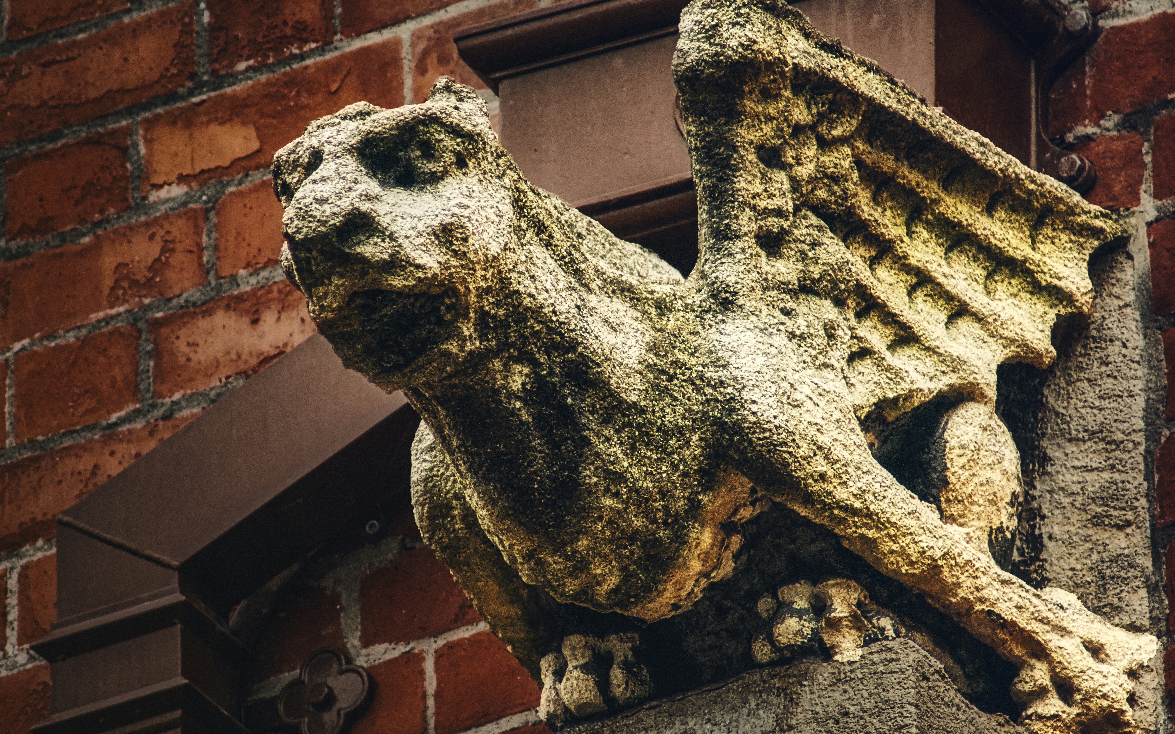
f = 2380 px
What's the biggest dimension of the weathered brick seen at (262, 117)? Answer: 0.20 metres
